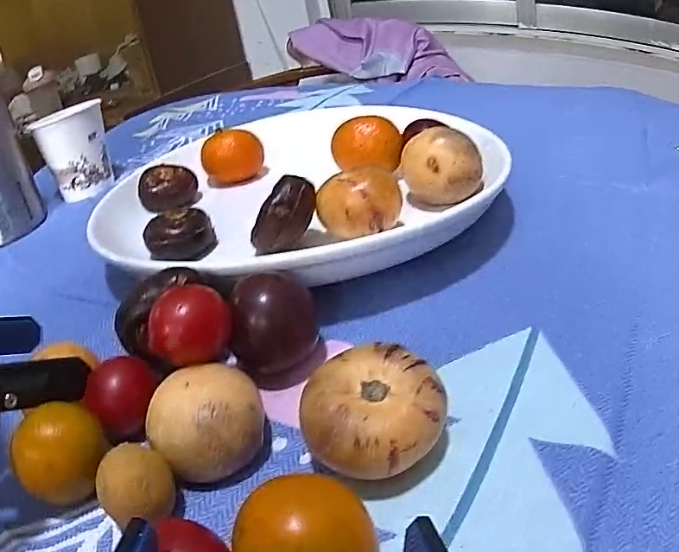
* **pixel (434, 436) distance to camera:** 15.5 centimetres
* **pixel (441, 396) range from camera:** 16.0 centimetres
* **range to pixel (586, 321):** 22.1 centimetres
* **pixel (508, 549) camera distance:** 13.5 centimetres
* **pixel (441, 396) ↔ pixel (601, 50) distance:** 138.1 centimetres
* **pixel (649, 266) distance from viewpoint:** 25.4 centimetres
* **range to pixel (601, 50):** 118.6 centimetres
* **distance between pixel (38, 11) and pixel (434, 436):** 200.6 centimetres
